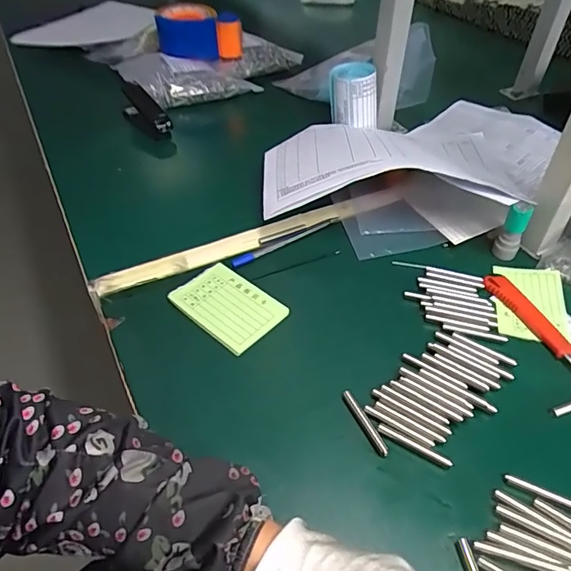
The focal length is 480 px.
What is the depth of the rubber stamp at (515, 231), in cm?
50.3
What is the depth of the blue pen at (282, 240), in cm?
52.6
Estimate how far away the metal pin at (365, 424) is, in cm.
37.7
